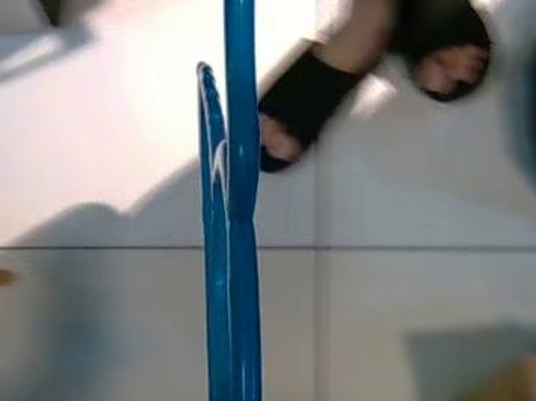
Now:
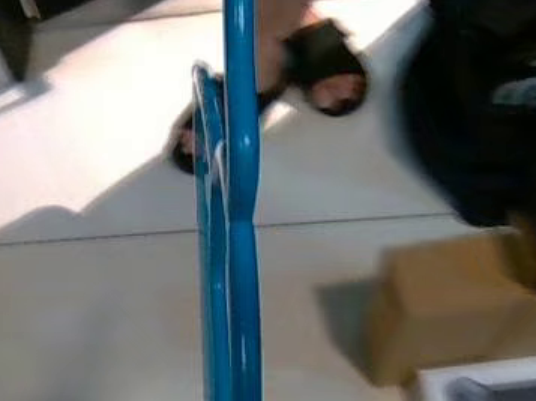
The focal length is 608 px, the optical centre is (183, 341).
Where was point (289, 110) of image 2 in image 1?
[386, 89]
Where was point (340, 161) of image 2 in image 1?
[446, 166]
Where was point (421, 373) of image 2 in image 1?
out of view
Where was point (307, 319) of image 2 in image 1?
[389, 380]
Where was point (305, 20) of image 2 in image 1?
out of view
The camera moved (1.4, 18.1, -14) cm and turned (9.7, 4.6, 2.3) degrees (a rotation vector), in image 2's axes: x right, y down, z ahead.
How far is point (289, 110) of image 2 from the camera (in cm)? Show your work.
In image 1: (386, 89)
Lens distortion: small
Without the rotation = (386, 89) rotated by (-9.7, -4.6, -2.3) degrees = (316, 201)
Parallax in y = 201 - 110 = 91 px
Pixels from centre = 201 - 341 = -140 px
Depth = (focal length * move down - pixels from centre * move ahead) / parallax = (608 * 18.1 - (-140) * (-14)) / 91 = (11004.8 - 1960) / 91 = 9044.8 / 91 = 99.4 cm
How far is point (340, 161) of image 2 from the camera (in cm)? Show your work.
In image 1: (446, 166)
Lens distortion: small
Without the rotation = (446, 166) rotated by (-9.7, -4.6, -2.3) degrees = (377, 268)
Parallax in y = 268 - 161 = 107 px
Pixels from centre = 268 - 341 = -73 px
Depth = (focal length * move down - pixels from centre * move ahead) / parallax = (608 * 18.1 - (-73) * (-14)) / 107 = (11004.8 - 1022) / 107 = 9982.8 / 107 = 93.3 cm
